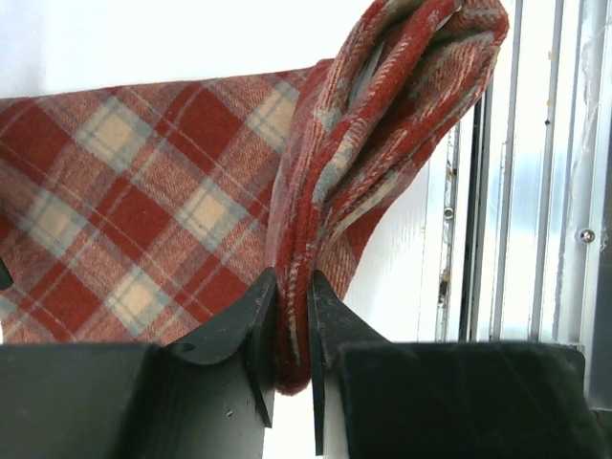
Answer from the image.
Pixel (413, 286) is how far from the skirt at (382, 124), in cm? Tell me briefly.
The distance separating the skirt at (382, 124) and pixel (413, 286) is roughly 18.2 centimetres.

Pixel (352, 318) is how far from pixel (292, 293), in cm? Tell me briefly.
The distance separating pixel (292, 293) and pixel (352, 318) is roughly 3.4 centimetres.

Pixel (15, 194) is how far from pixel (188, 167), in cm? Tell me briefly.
The distance separating pixel (188, 167) and pixel (15, 194) is roughly 13.8 centimetres.

